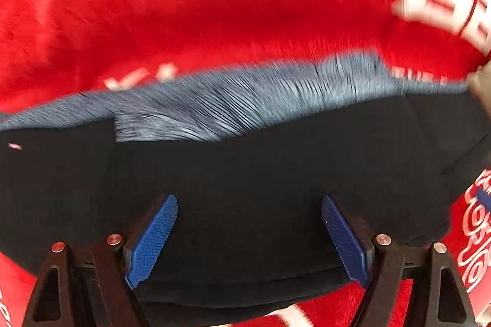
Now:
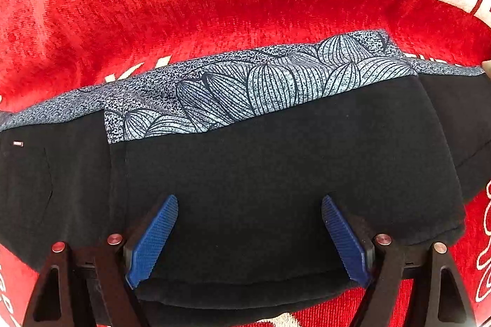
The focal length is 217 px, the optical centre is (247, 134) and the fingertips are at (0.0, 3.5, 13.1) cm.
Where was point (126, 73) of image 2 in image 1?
[129, 78]
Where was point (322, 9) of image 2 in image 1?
[321, 28]
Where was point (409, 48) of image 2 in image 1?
[399, 64]
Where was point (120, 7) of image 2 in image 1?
[127, 13]
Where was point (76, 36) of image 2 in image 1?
[79, 39]
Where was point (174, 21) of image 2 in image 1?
[180, 31]
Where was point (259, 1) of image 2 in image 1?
[263, 17]
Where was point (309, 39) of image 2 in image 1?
[307, 57]
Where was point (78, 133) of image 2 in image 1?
[82, 138]
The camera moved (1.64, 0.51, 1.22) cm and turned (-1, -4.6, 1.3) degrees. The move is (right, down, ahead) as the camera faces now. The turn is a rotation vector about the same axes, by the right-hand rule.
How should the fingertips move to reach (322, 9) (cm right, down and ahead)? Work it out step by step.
In image 1: (321, 28)
Lens distortion: too large to triangulate
Depth by eye ≈ 17.1 cm
Right of the camera ≈ 7.1 cm
Down from the camera ≈ -11.9 cm
From the fingertips = (right, down, depth) − fingertips = (7.1, -11.9, 17.1) − (0.0, 3.5, 13.1) = (7.1, -15.4, 4.0) cm
Between the fingers? no
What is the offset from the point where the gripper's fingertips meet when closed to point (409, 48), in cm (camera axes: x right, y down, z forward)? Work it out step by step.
In image 1: (399, 64)
Lens distortion: too large to triangulate
Depth by eye ≈ 16.7 cm
Right of the camera ≈ 17.0 cm
Down from the camera ≈ -9.1 cm
From the fingertips = (right, down, depth) − fingertips = (17.0, -9.1, 16.7) − (0.0, 3.5, 13.1) = (17.0, -12.6, 3.6) cm
Between the fingers? no
